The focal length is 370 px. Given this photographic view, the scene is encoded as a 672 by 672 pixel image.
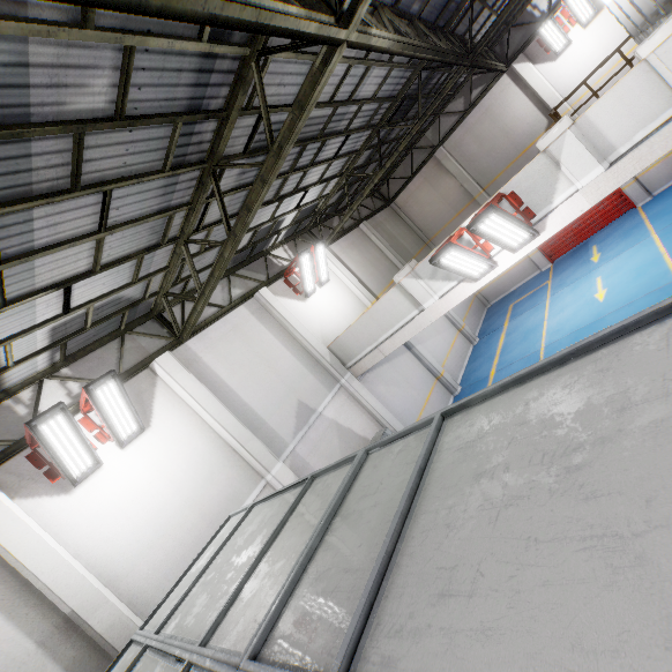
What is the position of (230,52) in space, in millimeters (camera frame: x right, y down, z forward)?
(-1375, -3678, 4888)

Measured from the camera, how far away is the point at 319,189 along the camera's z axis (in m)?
12.7

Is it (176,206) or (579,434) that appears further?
(176,206)

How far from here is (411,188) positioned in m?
19.9

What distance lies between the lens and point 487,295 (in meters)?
20.8

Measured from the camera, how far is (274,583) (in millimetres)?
3021

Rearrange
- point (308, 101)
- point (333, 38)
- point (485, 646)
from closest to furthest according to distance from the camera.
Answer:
point (485, 646), point (333, 38), point (308, 101)

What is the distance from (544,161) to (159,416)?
31.3 ft

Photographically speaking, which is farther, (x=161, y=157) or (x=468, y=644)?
(x=161, y=157)

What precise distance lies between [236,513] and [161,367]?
13.8 ft

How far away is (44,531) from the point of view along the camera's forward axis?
625 centimetres

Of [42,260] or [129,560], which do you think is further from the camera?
[129,560]

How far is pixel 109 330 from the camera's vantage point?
28.2ft

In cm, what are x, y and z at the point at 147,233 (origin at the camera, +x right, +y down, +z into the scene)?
(-343, -185, 675)

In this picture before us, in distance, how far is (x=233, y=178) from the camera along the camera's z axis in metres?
7.63

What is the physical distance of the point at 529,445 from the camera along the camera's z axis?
197 centimetres

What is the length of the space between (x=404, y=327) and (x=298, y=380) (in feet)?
11.5

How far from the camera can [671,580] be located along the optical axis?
105 cm

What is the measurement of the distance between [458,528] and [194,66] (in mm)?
5734

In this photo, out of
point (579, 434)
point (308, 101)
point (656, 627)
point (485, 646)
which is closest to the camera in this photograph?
point (656, 627)

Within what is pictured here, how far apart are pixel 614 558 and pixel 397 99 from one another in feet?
42.3

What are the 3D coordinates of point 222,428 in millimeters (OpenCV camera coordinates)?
(-2738, 2249, 8831)

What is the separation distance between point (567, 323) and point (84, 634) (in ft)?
48.4
